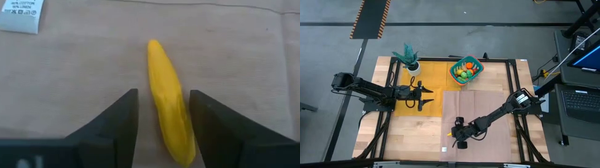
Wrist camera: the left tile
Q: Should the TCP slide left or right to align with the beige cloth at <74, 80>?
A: Left.
